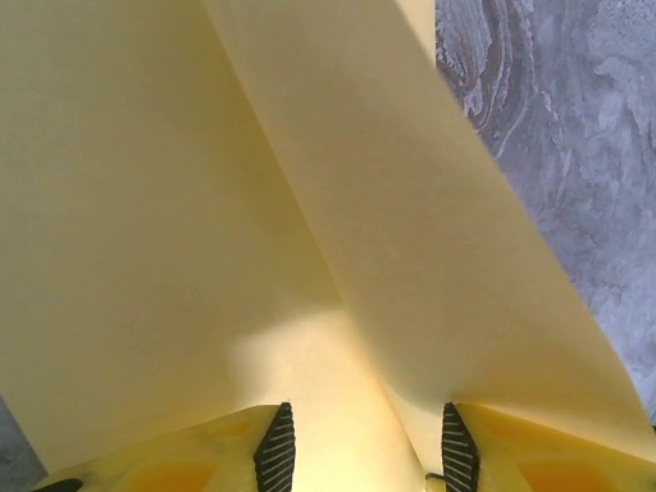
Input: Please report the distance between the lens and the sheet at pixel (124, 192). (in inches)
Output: In camera coordinates, the sheet at pixel (124, 192) has a depth of 2.9 inches.
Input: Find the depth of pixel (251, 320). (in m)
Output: From the lens, pixel (251, 320) is about 0.096 meters away.
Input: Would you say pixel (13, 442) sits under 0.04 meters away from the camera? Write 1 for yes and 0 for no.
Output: 0
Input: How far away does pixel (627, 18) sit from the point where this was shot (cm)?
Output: From the lens, pixel (627, 18) is about 17.4 centimeters away.
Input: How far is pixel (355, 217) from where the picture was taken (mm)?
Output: Pixel (355, 217) has a depth from the camera of 85 millimeters.
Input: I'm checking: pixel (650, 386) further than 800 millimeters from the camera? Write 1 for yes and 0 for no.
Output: 0
